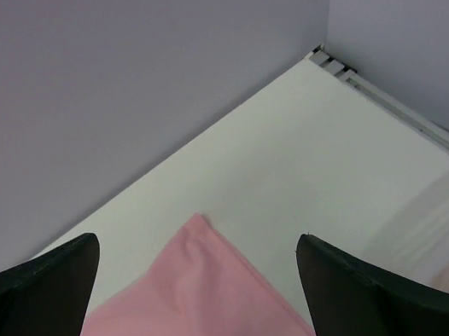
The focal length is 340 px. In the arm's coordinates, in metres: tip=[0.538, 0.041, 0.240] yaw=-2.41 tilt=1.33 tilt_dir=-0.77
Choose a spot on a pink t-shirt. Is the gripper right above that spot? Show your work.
Pink t-shirt: at (201, 329)
Going straight down, the gripper lands at: (258, 305)
Error right in the picture ≈ -0.063 m
Error up in the picture ≈ -0.022 m
Picture right, in the arm's axes = (cos(yaw), sin(yaw)) = (cos(-2.41), sin(-2.41)) = (-0.744, -0.668)
Picture up, in the arm's axes = (-sin(yaw), cos(yaw)) = (0.668, -0.744)
Move = error right × picture right + error up × picture up = -0.063 × (-0.744, -0.668) + (-0.022) × (0.668, -0.744) = (0.032, 0.058) m
Target = tip + move = (0.538, 0.041) + (0.032, 0.058) = (0.570, 0.099) m
Distance to move = √(0.032² + 0.058²) = 0.066 m
Lined up (within 0.02 m)? 0.066 ≥ 0.02, so no
